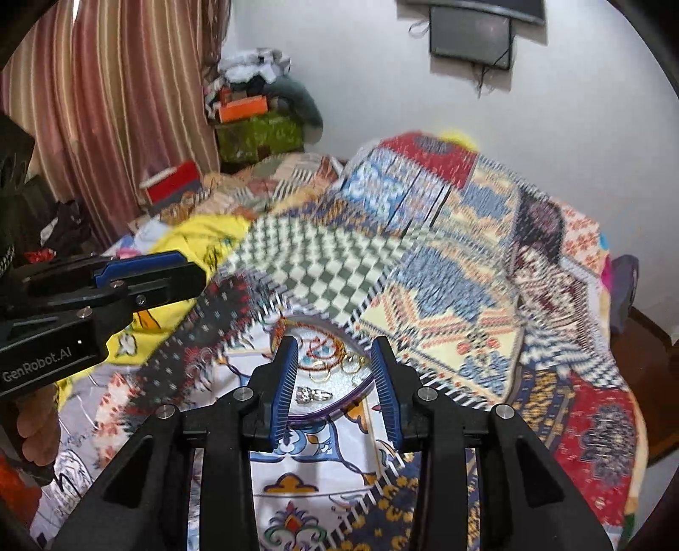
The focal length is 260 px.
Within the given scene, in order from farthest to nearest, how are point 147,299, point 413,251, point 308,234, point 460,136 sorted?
point 460,136, point 308,234, point 413,251, point 147,299

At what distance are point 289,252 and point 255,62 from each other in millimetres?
1536

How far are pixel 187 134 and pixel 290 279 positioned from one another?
170.4 centimetres

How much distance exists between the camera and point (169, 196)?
960 millimetres

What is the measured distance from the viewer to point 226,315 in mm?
292

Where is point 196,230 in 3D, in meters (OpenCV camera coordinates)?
(-0.269, -0.100, 0.470)

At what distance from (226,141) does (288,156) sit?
699 mm

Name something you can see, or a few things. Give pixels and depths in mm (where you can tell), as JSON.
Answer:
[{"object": "striped curtain", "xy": [106, 106]}, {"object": "patchwork bedspread", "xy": [446, 271], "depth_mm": 303}, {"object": "green box", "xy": [259, 135], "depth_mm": 1326}, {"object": "red bead necklace", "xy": [329, 341]}]

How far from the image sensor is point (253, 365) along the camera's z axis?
0.240 meters

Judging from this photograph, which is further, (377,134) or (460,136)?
(377,134)

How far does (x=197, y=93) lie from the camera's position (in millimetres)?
1249

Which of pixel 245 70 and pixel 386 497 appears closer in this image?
pixel 386 497

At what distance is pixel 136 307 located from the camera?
91mm

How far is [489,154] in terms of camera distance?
1.056 m

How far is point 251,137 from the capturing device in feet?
4.329

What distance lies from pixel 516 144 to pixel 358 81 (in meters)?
0.932

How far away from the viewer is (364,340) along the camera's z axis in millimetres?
255

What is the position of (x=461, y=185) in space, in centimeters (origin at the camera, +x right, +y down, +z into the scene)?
(31.9, -23.1, 55.4)
